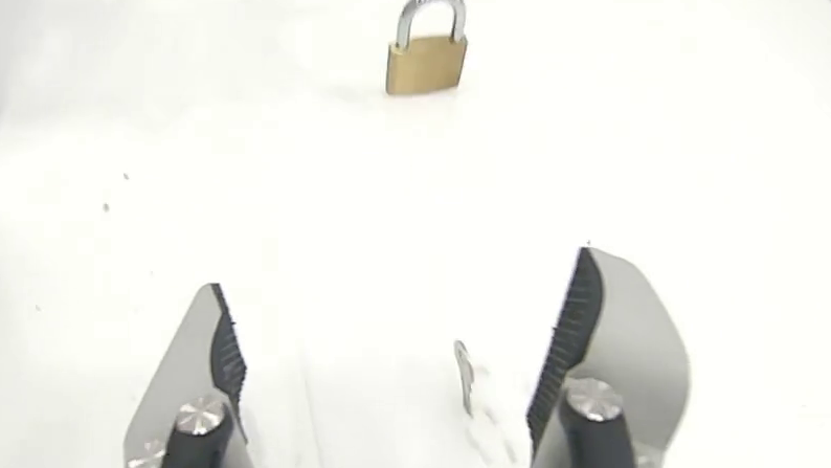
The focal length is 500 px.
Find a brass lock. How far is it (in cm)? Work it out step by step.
Location: (425, 64)
Edges: (396, 40), (467, 40)
Span in pixels = 467 - 396 = 71 px
True span ≈ 4.1 cm
Depth = focal length · true span / span in pixels = 500 · 4.1 / 71 = 28.9 cm
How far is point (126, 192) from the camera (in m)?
0.269
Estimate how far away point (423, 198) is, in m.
0.271
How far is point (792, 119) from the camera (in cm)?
31.2
